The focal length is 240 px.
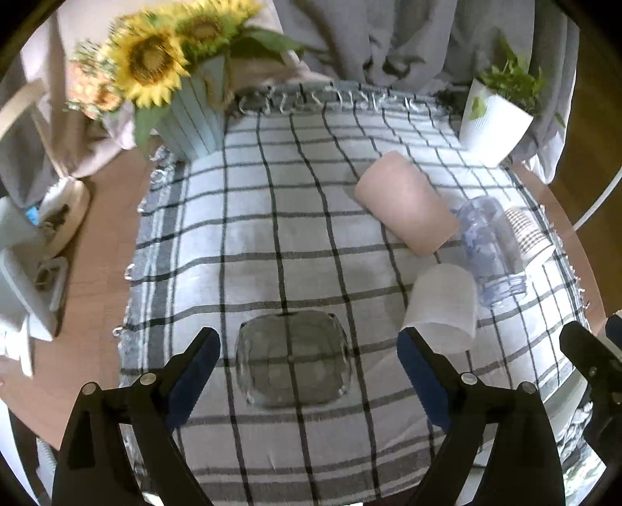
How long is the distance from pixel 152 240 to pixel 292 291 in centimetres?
18.9

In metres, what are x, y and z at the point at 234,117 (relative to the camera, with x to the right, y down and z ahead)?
(-0.138, -0.278, 0.376)

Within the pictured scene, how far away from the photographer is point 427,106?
1.314 ft

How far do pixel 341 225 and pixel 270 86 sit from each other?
1.066ft

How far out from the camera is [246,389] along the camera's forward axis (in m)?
0.18

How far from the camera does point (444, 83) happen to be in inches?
14.67

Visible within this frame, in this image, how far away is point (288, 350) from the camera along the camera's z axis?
20.1 cm

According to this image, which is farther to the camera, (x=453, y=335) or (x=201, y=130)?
(x=201, y=130)

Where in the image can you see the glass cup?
(292, 359)

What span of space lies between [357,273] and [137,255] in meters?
0.26

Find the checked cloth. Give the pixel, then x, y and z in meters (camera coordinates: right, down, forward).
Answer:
(272, 234), at (-0.038, -0.032, 0.255)

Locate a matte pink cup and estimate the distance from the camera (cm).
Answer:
(404, 202), 21.3 cm

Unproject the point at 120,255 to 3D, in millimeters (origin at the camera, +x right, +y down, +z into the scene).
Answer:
(-251, -12, 248)

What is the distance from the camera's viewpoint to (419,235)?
0.704 feet

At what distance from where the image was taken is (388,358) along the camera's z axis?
0.20m

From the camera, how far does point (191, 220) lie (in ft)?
0.87

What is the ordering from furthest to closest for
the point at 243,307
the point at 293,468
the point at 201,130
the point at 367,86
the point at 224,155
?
the point at 367,86 → the point at 224,155 → the point at 201,130 → the point at 243,307 → the point at 293,468

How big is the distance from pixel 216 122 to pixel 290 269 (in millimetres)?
257

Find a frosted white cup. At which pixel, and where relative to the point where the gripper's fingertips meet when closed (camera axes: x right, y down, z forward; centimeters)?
(441, 308), offset (10.2, -0.1, 3.0)

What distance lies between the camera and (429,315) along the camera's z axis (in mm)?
161

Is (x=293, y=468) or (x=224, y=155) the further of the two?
(x=224, y=155)
